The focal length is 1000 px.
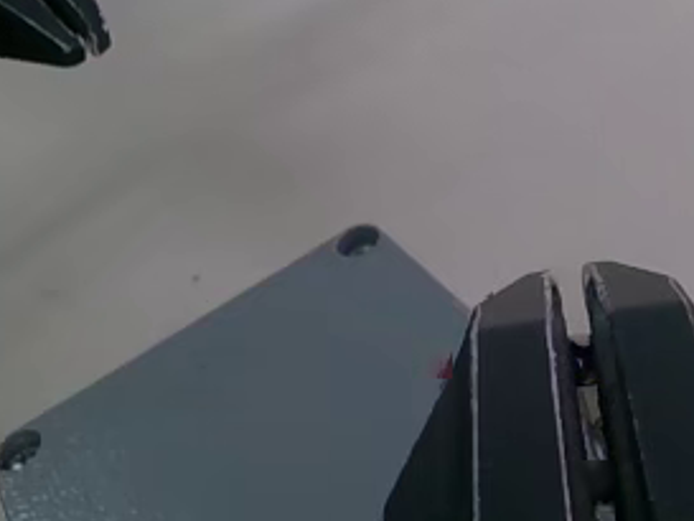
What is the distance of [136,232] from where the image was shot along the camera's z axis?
0.260 meters

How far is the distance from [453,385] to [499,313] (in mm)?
10

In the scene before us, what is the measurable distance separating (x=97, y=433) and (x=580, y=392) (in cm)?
9.6

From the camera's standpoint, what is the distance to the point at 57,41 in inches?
7.17

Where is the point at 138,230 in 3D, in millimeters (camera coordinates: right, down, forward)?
(-51, -8, 260)

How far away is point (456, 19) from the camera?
0.291 meters

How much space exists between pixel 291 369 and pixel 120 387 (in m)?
0.038

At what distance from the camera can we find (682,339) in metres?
0.075

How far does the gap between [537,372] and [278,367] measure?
0.068 metres

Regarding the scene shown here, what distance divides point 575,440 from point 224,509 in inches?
2.43

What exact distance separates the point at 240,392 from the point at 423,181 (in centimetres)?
11.1

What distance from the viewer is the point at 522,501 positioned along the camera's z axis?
0.214ft

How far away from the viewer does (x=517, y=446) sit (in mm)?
69

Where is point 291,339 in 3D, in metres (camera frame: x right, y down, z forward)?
(-0.007, 0.011, 0.144)

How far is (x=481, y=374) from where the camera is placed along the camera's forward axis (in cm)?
7.7

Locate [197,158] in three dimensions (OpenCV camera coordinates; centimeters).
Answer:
(-3.9, -2.7, 27.4)

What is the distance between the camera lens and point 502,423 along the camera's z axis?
71 mm

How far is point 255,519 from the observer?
119 mm
